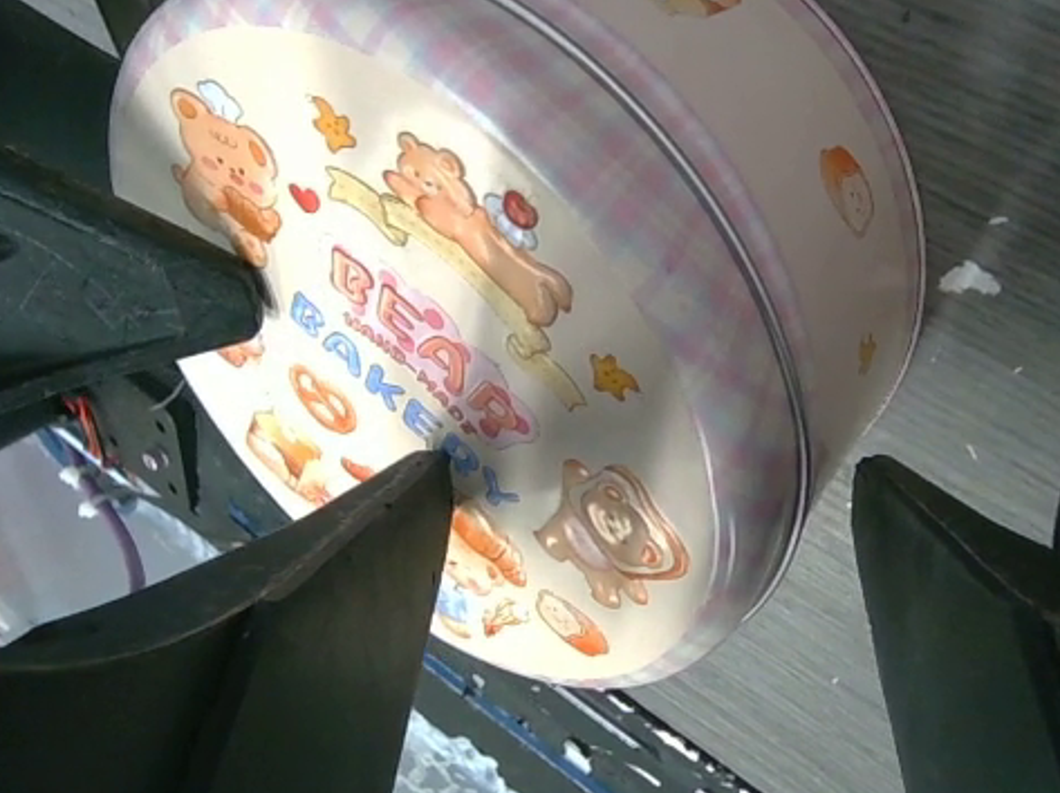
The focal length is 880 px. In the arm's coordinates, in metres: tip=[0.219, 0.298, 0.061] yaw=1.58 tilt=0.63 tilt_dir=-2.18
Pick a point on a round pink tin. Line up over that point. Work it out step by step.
Round pink tin: pixel (563, 178)
Going straight down, the gripper lands at: (649, 471)
Offset right in the picture ~ 0.003 m
Offset up in the picture ~ 0.057 m
Picture right, in the arm's axes = (cos(yaw), sin(yaw)) = (cos(1.58), sin(1.58)) = (-0.009, 1.000)
Picture up, in the arm's axes = (-sin(yaw), cos(yaw)) = (-1.000, -0.009)
Move = offset right * picture right + offset up * picture up = 0.003 * (-0.009, 1.000) + 0.057 * (-1.000, -0.009) = (-0.057, 0.002) m
New position = tip + move = (0.219, 0.298) + (-0.057, 0.002) = (0.162, 0.300) m
Distance to move = sqrt((-0.057)**2 + 0.002**2) = 0.057 m
Lined up already (within 0.02 m)? 0.057 >= 0.02, so no
